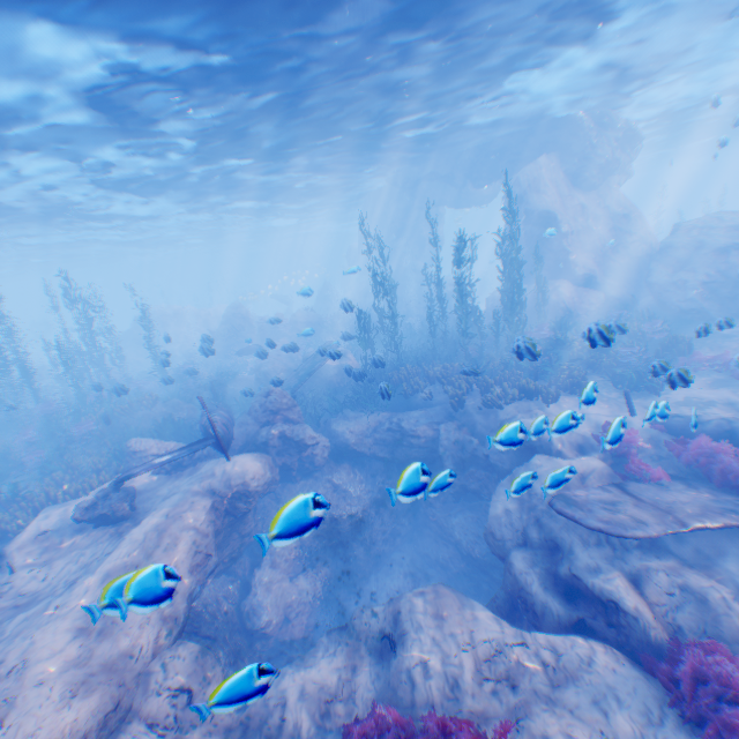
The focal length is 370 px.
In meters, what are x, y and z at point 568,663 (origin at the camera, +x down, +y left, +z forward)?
(4.84, -3.28, 6.09)

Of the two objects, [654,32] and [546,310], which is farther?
[546,310]

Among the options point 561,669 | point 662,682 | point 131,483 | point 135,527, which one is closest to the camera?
point 662,682

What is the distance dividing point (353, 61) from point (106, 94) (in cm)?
819

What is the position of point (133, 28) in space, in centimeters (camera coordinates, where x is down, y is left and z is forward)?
(-864, 598, 935)

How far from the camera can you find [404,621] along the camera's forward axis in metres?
7.18

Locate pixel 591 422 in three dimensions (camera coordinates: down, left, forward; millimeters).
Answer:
(1674, -7082, 11773)

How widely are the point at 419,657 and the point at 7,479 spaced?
18.2m

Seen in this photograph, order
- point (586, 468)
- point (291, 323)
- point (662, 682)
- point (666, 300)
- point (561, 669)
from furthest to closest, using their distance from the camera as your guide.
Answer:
1. point (291, 323)
2. point (666, 300)
3. point (586, 468)
4. point (561, 669)
5. point (662, 682)

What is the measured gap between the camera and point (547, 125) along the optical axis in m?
23.2

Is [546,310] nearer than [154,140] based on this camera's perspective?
No

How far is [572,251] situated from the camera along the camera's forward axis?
21.9 meters

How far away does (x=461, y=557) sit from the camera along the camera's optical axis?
13.2 metres

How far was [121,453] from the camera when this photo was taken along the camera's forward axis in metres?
14.6

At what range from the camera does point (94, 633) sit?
22.1 feet

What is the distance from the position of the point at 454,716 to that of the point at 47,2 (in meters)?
15.6

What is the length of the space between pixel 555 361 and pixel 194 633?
14.6 metres

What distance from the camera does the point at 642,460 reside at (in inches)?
391

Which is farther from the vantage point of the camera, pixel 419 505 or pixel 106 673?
pixel 419 505

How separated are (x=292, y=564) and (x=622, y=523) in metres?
9.57

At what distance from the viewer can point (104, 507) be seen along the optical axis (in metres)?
9.79

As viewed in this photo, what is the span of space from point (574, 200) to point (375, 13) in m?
17.7

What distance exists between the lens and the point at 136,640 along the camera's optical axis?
6730 millimetres
